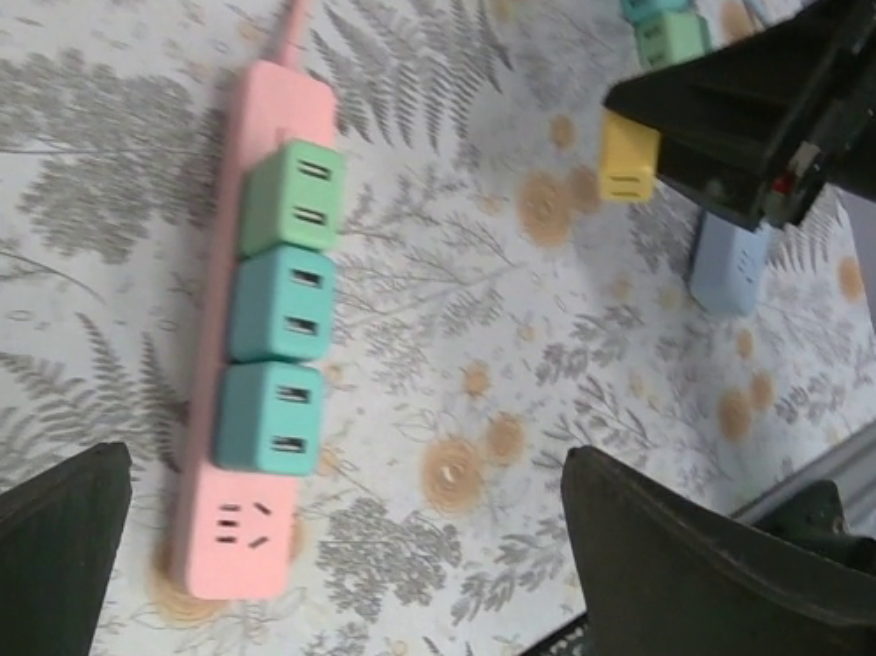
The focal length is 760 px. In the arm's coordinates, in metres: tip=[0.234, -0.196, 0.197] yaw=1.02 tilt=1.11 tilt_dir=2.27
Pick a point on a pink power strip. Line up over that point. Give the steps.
Pink power strip: pixel (231, 529)
Spot straight below the gripper: (100, 462)
Gap right in the picture ≈ 0.046 m
Gap up in the picture ≈ -0.027 m
Picture right, in the arm's axes = (cos(yaw), sin(yaw)) = (cos(1.02), sin(1.02)) = (0.523, 0.852)
Picture up, in the arm's axes = (-sin(yaw), cos(yaw)) = (-0.852, 0.523)
Move = gap right × picture right + gap up × picture up = 0.046 × (0.523, 0.852) + (-0.027) × (-0.852, 0.523) = (0.047, 0.025) m
New position = tip + move = (0.234, -0.196) + (0.047, 0.025) = (0.281, -0.171) m
Length of the move = √(0.047² + 0.025²) = 0.053 m
Lined up before the move (within 0.02 m)? 0.053 ≥ 0.02, so no
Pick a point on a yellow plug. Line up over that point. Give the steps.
Yellow plug: pixel (631, 141)
Spot straight below the gripper: (100, 462)
Gap right in the picture ≈ 0.209 m
Gap up in the picture ≈ 0.149 m
Picture right, in the arm's axes = (cos(yaw), sin(yaw)) = (cos(1.02), sin(1.02)) = (0.523, 0.852)
Picture up, in the arm's axes = (-sin(yaw), cos(yaw)) = (-0.852, 0.523)
Move = gap right × picture right + gap up × picture up = 0.209 × (0.523, 0.852) + 0.149 × (-0.852, 0.523) = (-0.018, 0.256) m
New position = tip + move = (0.234, -0.196) + (-0.018, 0.256) = (0.216, 0.060) m
Length of the move = √((-0.018)² + 0.256²) = 0.257 m
Lined up before the move (within 0.02 m)? 0.257 ≥ 0.02, so no
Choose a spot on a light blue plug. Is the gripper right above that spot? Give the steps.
Light blue plug: pixel (730, 258)
Spot straight below the gripper: (100, 462)
Gap right in the picture ≈ 0.396 m
Gap up in the picture ≈ 0.138 m
Picture right, in the arm's axes = (cos(yaw), sin(yaw)) = (cos(1.02), sin(1.02)) = (0.523, 0.852)
Picture up, in the arm's axes = (-sin(yaw), cos(yaw)) = (-0.852, 0.523)
Move = gap right × picture right + gap up × picture up = 0.396 × (0.523, 0.852) + 0.138 × (-0.852, 0.523) = (0.090, 0.410) m
New position = tip + move = (0.234, -0.196) + (0.090, 0.410) = (0.324, 0.214) m
Length of the move = √(0.090² + 0.410²) = 0.420 m
Lined up (within 0.02 m)? 0.420 ≥ 0.02, so no
